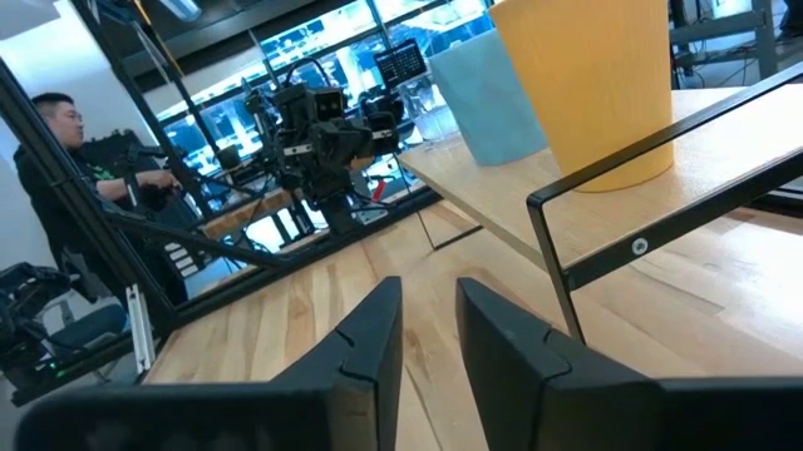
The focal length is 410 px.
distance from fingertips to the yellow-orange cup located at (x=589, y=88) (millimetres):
139
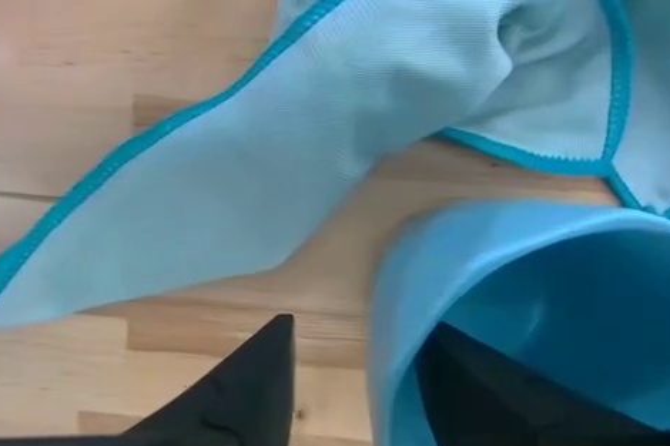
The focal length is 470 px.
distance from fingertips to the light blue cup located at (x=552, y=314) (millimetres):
96
